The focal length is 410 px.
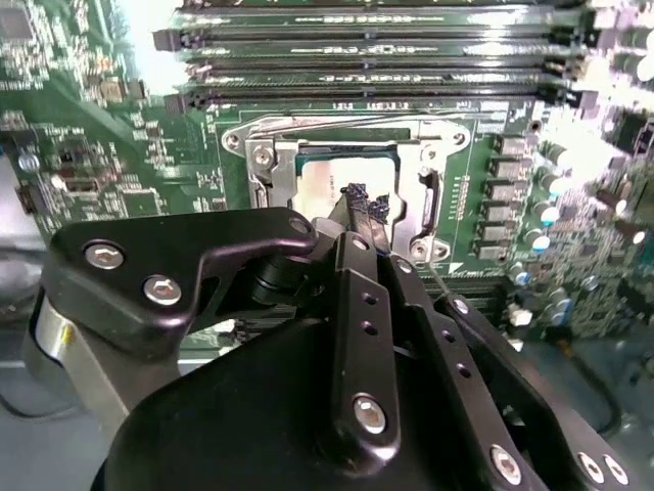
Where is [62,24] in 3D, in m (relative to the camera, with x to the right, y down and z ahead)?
(-0.095, -0.079, 0.145)

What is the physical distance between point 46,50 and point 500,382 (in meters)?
0.19

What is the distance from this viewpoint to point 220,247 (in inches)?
3.50

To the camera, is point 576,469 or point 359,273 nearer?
point 576,469

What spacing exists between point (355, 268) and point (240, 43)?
0.317 feet

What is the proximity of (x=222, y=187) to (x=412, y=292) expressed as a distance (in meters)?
0.10

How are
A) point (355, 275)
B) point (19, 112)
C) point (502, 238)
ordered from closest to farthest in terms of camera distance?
1. point (355, 275)
2. point (19, 112)
3. point (502, 238)

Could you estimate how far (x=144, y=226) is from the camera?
0.08 metres

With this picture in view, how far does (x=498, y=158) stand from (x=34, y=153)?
0.646 ft

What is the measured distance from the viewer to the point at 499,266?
0.20 m

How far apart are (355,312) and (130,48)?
0.440ft

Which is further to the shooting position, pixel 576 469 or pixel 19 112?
pixel 19 112

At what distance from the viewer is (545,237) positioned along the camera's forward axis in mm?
187

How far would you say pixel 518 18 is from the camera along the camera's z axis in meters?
0.14

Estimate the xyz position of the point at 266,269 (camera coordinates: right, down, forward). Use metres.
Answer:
(-0.015, 0.007, 0.107)

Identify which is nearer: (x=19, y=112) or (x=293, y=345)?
(x=293, y=345)

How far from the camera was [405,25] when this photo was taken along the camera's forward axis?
14.5cm

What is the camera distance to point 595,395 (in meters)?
0.20

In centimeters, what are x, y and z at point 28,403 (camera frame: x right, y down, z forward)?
(-14.8, 8.0, 20.0)

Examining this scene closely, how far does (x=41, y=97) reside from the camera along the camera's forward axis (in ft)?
0.52

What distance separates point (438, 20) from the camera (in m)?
0.14

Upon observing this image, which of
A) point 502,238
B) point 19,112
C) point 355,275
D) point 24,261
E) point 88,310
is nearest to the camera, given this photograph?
point 88,310

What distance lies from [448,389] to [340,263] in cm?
4.1
